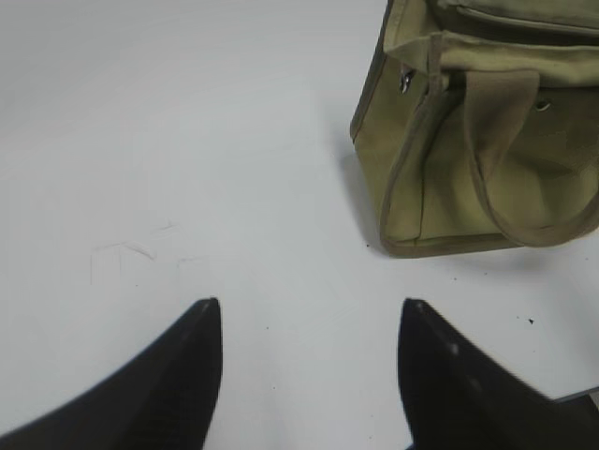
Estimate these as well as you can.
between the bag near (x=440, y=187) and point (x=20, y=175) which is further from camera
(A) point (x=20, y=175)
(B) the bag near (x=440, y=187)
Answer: A
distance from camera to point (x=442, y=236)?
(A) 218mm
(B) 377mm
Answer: B
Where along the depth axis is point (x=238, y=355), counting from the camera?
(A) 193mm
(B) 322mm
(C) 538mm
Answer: B
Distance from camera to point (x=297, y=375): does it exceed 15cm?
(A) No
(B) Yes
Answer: B
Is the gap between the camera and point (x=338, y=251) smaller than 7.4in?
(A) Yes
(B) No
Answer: B
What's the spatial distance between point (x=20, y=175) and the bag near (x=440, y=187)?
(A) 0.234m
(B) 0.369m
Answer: B
